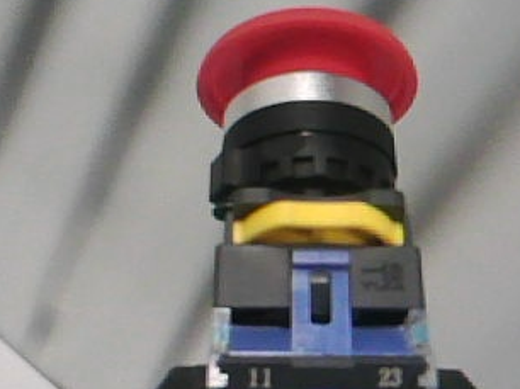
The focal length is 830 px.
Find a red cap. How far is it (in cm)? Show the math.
Location: (333, 41)
Edge pixels: (200, 67), (413, 63)
Apparent size = √((413 - 200)² + (67 - 63)²) = 213 px
Actual size ≈ 3.3 cm
Depth = focal length × actual size / apparent size = 830 × 3.3 / 213 = 12.9 cm
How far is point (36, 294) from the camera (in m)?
0.654
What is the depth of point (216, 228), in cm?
54.0
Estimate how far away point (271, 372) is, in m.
0.104
